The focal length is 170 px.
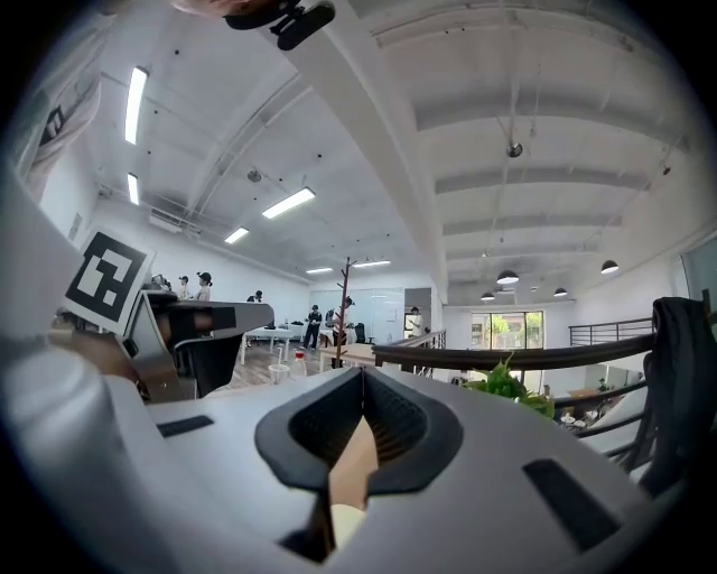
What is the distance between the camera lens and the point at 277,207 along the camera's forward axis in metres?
2.551

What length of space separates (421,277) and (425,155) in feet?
13.386

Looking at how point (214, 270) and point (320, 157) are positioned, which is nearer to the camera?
point (320, 157)

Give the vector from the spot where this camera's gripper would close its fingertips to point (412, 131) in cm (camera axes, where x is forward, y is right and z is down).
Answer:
(162.5, 68.4, -207.3)

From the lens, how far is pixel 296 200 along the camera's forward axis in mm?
2354

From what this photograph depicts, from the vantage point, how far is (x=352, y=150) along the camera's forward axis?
235.2cm

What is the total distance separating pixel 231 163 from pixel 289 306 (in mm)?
5691

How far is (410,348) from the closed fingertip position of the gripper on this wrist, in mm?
738

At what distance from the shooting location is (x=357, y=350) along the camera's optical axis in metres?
2.084

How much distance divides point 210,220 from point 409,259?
6984 mm

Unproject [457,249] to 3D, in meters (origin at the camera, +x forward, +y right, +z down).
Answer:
(5.099, 3.174, -1.170)

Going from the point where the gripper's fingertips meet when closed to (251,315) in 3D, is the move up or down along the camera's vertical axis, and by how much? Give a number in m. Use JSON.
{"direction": "up", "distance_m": 0.022}

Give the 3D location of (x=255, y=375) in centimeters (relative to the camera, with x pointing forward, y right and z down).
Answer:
(257.7, -191.7, 164.1)

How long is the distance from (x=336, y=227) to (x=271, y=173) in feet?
7.554

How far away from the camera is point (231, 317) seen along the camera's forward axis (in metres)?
0.132

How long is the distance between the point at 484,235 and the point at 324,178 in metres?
4.429

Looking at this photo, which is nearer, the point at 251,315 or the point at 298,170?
the point at 251,315

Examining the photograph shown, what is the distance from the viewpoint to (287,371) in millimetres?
706

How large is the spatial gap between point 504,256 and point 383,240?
4.091m

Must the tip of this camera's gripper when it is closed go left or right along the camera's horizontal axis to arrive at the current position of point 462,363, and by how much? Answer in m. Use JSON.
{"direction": "right", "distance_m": 0.430}

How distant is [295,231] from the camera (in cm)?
507.4

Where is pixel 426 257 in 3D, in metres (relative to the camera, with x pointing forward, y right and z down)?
(2.563, 1.025, -0.436)

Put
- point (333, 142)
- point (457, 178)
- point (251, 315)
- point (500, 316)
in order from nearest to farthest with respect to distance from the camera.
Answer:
point (251, 315)
point (333, 142)
point (457, 178)
point (500, 316)

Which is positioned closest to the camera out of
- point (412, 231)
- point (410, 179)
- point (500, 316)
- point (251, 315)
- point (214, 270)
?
point (251, 315)

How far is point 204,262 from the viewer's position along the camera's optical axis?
14.438ft

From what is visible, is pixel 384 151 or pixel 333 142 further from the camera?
pixel 333 142

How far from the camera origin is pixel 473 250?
500.6cm
